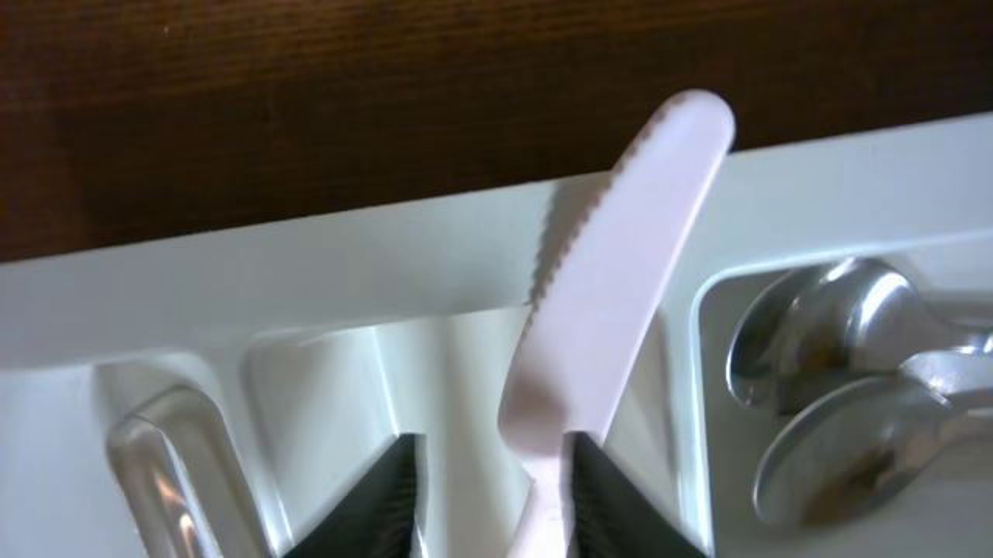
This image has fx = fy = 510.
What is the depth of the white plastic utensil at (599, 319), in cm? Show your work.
True size ≈ 1.9 cm
Endpoints: (538, 295), (643, 337)
Size in the image = √((643 - 538)² + (337 - 295)²) = 113 px
Distance from the camera = focal length × true size / size in the image = 510 × 1.9 / 113 = 8.6 cm
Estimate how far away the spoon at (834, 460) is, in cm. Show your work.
True size ≈ 6.0 cm
Endpoints: (755, 506), (952, 394)
Size in the image = √((952 - 755)² + (506 - 394)²) = 227 px
Distance from the camera = focal length × true size / size in the image = 510 × 6.0 / 227 = 13.5 cm
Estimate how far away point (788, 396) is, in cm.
13.1
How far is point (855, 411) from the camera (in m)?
0.128
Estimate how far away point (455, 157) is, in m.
0.130
